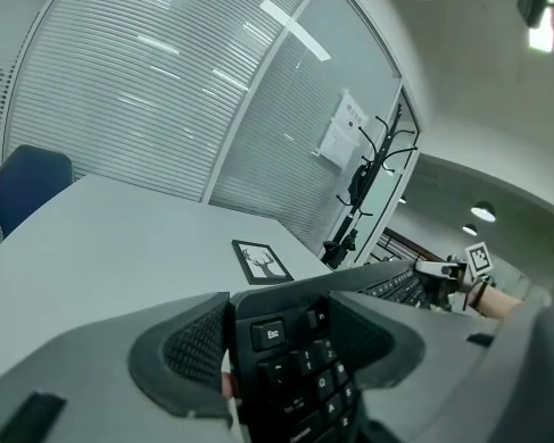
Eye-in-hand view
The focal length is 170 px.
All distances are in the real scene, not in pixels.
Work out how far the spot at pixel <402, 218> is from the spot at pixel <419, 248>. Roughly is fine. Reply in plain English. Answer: The distance of the spot at pixel <402, 218> from the spot at pixel <419, 248> is about 351 cm.
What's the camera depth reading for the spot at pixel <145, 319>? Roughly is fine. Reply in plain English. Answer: The scene depth at the spot at pixel <145, 319> is 6 cm.
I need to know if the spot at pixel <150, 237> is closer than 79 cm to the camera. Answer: Yes
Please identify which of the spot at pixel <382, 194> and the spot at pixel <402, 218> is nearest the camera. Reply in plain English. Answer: Comparing the spot at pixel <382, 194> with the spot at pixel <402, 218>, the nearer to the camera is the spot at pixel <382, 194>.
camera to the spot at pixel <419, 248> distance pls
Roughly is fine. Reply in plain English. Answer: The camera is separated from the spot at pixel <419, 248> by 184 cm.
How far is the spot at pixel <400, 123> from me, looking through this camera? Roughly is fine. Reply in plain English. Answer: From the lens, the spot at pixel <400, 123> is about 145 cm away.
